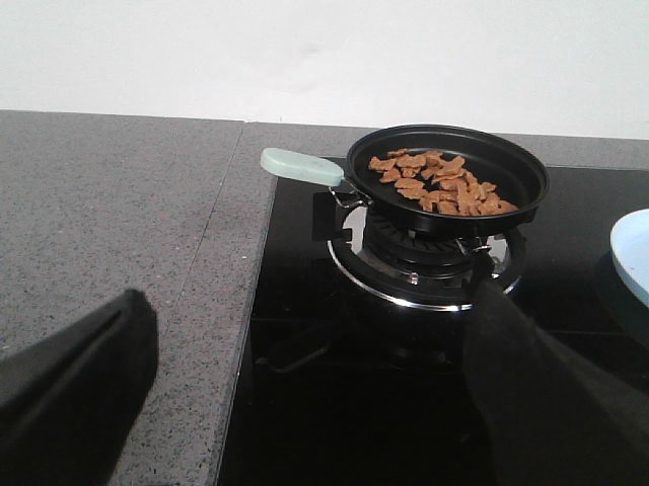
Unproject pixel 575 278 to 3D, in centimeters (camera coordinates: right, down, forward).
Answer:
(21.8, 5.1, 43.7)

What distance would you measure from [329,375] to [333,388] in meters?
0.011

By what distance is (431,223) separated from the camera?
35.8cm

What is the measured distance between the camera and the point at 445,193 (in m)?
0.401

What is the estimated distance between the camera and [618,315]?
15.84 inches

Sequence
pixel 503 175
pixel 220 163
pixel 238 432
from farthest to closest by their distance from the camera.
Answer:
pixel 220 163, pixel 503 175, pixel 238 432

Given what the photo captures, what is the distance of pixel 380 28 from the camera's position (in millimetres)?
613

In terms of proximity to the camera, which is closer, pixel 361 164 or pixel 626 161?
pixel 361 164

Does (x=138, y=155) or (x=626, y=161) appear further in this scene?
(x=626, y=161)

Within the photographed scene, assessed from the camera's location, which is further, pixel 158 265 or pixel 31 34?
pixel 31 34

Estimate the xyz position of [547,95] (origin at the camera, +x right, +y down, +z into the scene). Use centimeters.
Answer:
(29.3, -16.5, 66.1)

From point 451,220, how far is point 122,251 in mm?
289

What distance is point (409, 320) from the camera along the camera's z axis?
0.385 m

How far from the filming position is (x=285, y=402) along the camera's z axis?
32.4 cm

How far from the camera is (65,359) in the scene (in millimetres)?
74

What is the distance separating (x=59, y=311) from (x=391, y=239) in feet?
0.877

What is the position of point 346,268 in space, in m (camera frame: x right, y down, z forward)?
(0.018, 0.041, 0.425)

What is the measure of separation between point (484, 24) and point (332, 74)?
7.65 inches

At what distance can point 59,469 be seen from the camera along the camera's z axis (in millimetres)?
72

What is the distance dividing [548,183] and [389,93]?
0.314 m

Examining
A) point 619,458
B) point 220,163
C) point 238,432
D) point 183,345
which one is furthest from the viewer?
point 220,163

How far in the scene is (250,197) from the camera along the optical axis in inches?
20.84

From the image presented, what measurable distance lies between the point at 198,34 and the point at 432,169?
363mm
